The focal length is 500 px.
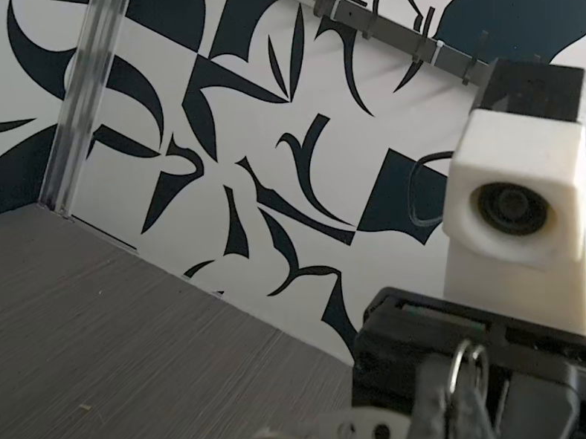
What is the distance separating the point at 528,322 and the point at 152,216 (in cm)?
83.1

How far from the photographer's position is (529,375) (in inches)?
5.50

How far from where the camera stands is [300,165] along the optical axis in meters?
0.803

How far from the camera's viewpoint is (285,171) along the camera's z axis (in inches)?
32.17

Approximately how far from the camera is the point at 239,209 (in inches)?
34.13

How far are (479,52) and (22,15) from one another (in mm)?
612

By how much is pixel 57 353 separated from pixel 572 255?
664mm

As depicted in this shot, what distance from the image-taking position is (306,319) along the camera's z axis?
87.4 centimetres

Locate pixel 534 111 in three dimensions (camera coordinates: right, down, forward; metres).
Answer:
(0.058, -0.024, 0.111)

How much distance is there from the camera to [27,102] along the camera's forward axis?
0.843m

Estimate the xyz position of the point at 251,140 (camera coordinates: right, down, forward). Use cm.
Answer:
(-5.7, -12.0, 82.4)

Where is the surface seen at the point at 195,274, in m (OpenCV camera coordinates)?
(-0.145, 0.077, 0.931)

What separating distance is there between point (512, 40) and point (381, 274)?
391mm

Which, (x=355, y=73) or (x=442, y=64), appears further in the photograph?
(x=355, y=73)

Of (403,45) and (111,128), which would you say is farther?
(111,128)

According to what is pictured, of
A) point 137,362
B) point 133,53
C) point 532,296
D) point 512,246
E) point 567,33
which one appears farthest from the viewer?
point 133,53

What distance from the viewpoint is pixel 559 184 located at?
0.320 ft

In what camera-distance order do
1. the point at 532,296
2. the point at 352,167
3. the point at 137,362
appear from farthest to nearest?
the point at 352,167, the point at 137,362, the point at 532,296

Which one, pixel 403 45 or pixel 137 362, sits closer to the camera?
pixel 403 45

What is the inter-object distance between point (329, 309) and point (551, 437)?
73.2 centimetres

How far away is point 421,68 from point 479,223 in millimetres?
616

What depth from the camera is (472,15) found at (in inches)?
24.95

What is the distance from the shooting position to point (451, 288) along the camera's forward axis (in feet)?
0.547
